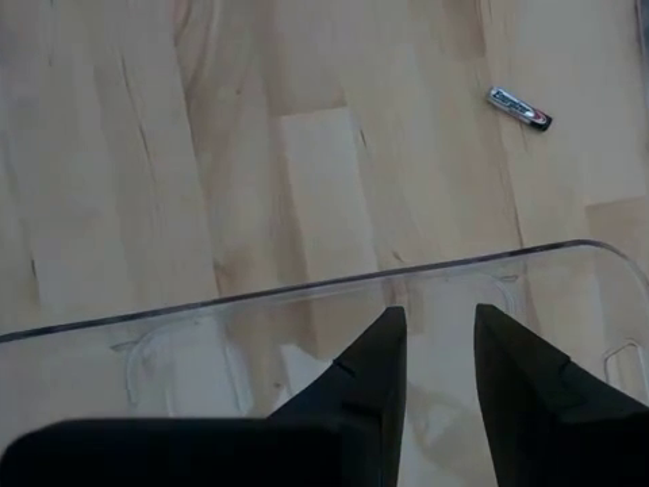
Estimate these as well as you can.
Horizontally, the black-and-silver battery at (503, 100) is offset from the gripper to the right.
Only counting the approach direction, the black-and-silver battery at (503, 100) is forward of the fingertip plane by 0.190 m.
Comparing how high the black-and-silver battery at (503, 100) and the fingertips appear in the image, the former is higher.
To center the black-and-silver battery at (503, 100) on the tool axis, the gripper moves 0.059 m to the right and 0.044 m up.
